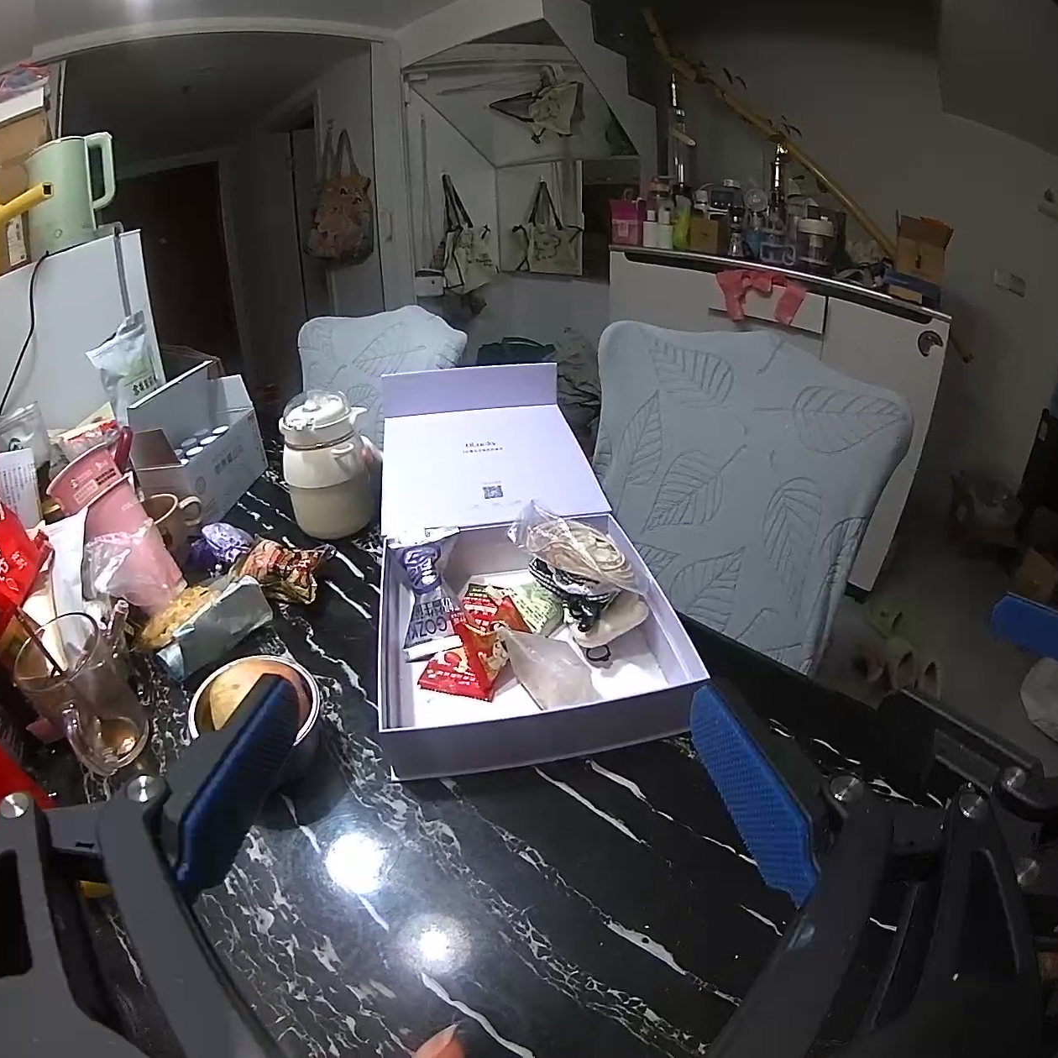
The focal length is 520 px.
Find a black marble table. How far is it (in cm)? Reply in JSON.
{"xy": [493, 874], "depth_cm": 26.7}
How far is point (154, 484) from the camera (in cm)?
55.7
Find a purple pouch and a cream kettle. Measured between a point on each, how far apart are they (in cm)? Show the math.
Purple pouch: at (430, 589), depth ≈ 42.4 cm
Cream kettle: at (325, 467), depth ≈ 52.3 cm
Gap in the image plane ≈ 17.0 cm
Depth gap = 52.3 − 42.4 = 9.9 cm
Total distance = √(gap in the image plane² + depth gap²) = √(17.0² + 9.9²) = 19.7 cm
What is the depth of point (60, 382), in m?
0.692
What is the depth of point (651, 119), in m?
1.463
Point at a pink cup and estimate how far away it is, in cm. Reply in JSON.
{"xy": [115, 505], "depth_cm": 40.6}
